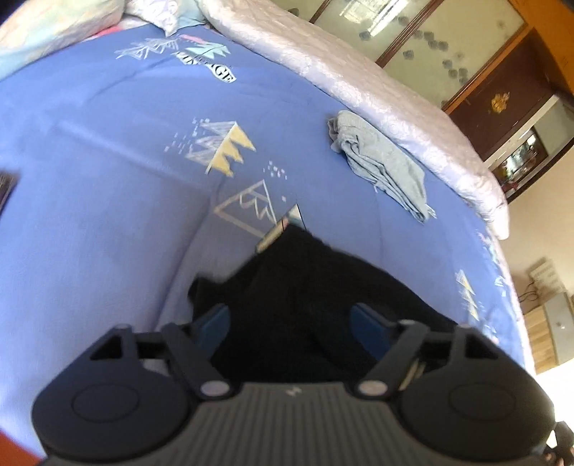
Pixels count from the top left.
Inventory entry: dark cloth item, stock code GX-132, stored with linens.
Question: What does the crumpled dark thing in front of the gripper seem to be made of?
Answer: It seems to be made of soft fabric.

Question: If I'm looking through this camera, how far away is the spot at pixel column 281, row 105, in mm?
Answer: Estimated at 514 mm.

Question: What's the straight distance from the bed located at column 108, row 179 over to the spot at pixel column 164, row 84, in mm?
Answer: I get 248 mm.

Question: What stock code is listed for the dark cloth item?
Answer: GX-132

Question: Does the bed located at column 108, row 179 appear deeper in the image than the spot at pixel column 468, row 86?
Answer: No

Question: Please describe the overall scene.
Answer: A large blue printed fabric surface with a pale padded edge fills most of the view. A crumpled dark cloth lies near the middle, with a folded pale item farther back. The black gripper is at the bottom, and there are wooden parts and patterned fabric at the upper right.

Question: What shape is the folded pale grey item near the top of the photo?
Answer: It is roughly rectangular.

